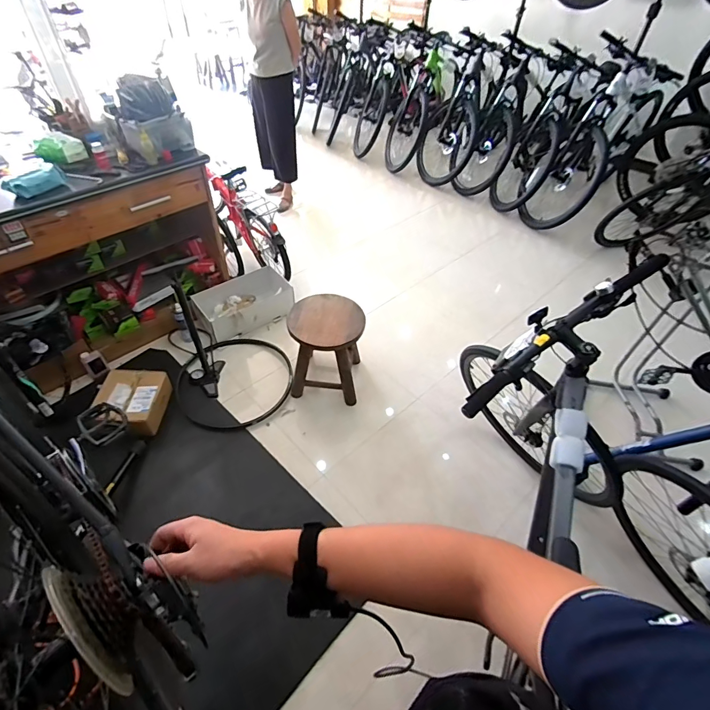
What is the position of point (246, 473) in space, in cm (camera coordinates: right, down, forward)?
(-46.3, 49.9, 164.5)

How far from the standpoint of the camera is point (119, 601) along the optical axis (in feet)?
1.313

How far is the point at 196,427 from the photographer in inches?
71.41

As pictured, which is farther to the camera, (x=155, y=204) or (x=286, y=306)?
(x=286, y=306)

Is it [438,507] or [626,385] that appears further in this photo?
[626,385]

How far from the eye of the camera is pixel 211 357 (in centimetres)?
203.3

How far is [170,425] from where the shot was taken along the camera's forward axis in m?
1.807

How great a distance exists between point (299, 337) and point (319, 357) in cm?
43.3

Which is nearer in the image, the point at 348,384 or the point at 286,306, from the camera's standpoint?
the point at 348,384

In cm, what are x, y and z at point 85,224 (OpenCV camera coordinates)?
(-120.2, -58.0, 168.3)

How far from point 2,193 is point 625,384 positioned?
3.006 meters

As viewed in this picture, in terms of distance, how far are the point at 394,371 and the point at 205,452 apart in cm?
100.5

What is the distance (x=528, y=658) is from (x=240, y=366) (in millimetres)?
1976

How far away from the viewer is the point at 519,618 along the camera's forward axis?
31.8 centimetres

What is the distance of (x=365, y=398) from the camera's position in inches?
79.90

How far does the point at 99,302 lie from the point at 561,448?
7.435ft

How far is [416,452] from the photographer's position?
1815 mm

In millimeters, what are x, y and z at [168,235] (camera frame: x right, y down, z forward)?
(-1111, -702, 2276)

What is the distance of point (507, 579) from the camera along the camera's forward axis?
33.9 cm

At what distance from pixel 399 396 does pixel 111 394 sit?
1.369 meters

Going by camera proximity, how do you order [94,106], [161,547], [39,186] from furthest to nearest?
[94,106] → [39,186] → [161,547]

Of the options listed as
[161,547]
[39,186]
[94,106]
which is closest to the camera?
[161,547]

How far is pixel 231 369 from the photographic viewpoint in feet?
6.822
